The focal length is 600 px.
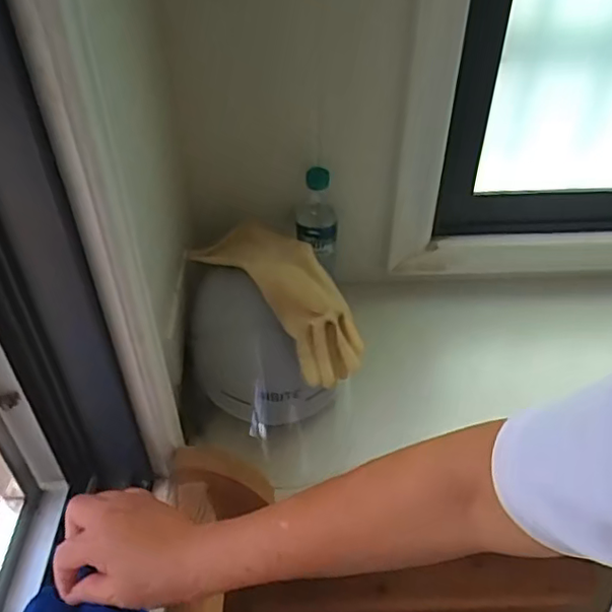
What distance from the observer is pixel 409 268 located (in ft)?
3.072

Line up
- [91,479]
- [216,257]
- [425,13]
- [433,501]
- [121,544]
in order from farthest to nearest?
[425,13] → [216,257] → [91,479] → [121,544] → [433,501]

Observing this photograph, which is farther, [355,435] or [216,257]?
[355,435]

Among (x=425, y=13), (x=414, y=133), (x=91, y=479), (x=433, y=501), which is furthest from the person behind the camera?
(x=414, y=133)

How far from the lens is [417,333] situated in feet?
3.029

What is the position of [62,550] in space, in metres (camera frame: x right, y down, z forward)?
(-0.196, 0.197, 0.481)

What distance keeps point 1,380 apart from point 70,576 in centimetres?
18.1

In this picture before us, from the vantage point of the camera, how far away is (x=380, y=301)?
37.08 inches

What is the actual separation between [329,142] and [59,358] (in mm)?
906

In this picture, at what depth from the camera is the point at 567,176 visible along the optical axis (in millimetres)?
1077

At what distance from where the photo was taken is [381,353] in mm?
916

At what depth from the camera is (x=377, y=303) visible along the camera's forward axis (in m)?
0.938

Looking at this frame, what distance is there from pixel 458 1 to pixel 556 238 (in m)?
0.377

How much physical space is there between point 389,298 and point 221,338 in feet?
1.064

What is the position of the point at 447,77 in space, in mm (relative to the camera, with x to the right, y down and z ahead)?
(244, -395, 1044)

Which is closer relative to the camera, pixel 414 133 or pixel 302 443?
pixel 302 443

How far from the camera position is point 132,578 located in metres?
0.458

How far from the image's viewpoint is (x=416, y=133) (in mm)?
1231

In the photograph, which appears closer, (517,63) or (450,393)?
(517,63)

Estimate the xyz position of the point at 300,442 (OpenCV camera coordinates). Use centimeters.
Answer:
(-0.7, 17.8, 79.2)

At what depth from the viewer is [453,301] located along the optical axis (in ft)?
3.159

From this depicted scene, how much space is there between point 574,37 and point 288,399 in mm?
605

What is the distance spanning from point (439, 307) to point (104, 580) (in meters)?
0.645
